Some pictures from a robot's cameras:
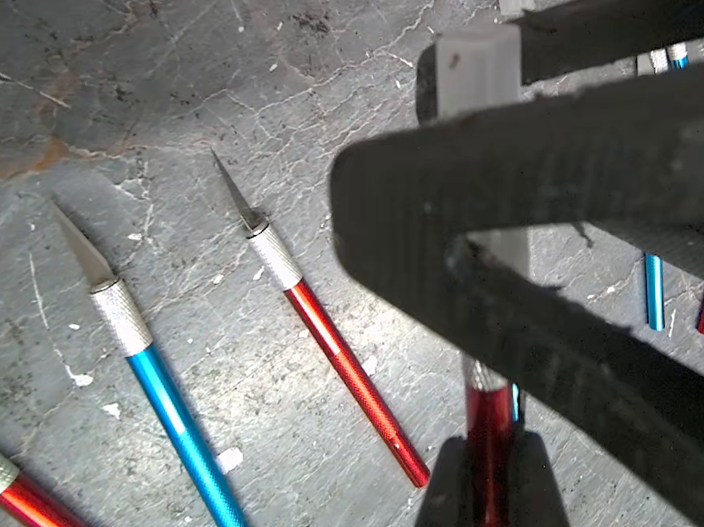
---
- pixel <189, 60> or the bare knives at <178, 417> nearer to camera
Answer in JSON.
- {"value": "pixel <189, 60>"}
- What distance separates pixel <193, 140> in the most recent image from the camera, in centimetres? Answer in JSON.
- {"value_cm": 16.9}
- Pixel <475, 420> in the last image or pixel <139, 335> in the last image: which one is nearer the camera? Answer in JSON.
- {"value": "pixel <475, 420> in the last image"}
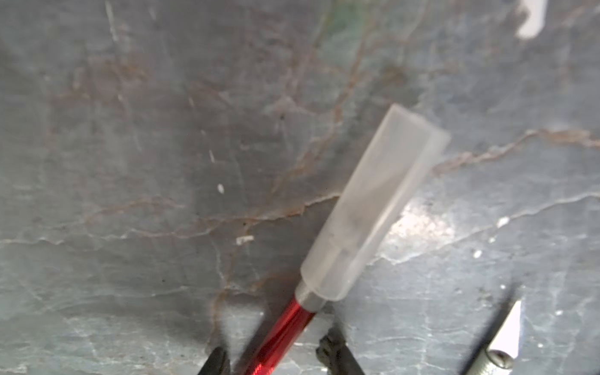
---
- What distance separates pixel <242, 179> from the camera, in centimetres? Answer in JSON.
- {"value_cm": 6.5}
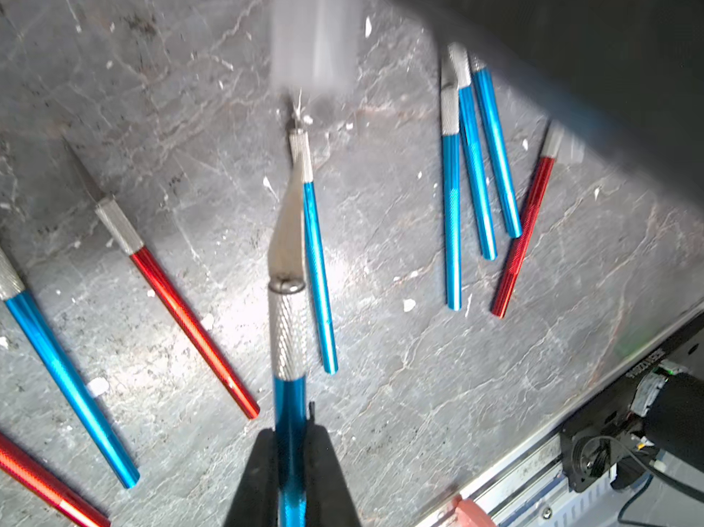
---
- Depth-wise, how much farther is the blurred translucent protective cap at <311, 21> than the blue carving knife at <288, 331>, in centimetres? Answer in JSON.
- {"value_cm": 7.4}
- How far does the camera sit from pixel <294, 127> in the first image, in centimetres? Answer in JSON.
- {"value_cm": 17.4}
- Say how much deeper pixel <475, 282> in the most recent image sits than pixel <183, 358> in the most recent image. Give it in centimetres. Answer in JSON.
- {"value_cm": 7.9}
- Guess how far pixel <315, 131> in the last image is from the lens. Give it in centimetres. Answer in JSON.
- {"value_cm": 15.9}
